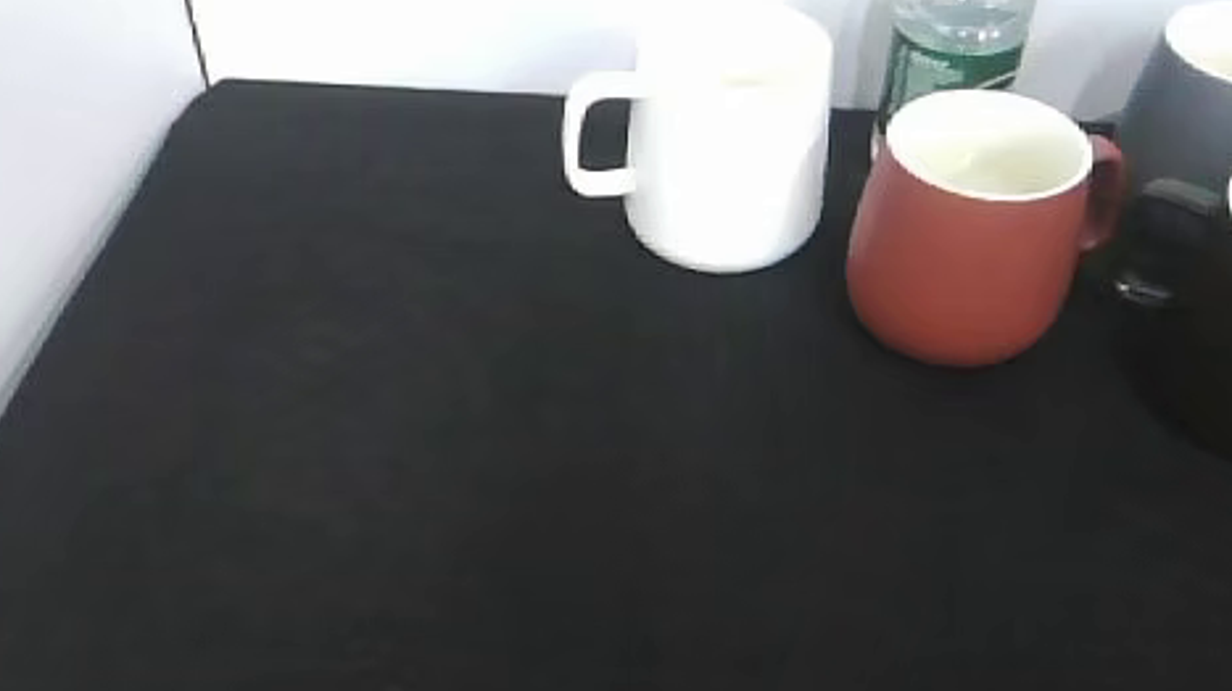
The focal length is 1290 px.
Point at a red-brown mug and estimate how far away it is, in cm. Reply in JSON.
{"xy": [1030, 180], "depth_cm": 51.6}
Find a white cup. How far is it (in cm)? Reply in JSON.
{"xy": [718, 185], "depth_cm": 53.9}
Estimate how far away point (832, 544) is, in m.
0.447
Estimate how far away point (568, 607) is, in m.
0.427
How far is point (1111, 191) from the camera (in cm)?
53.2
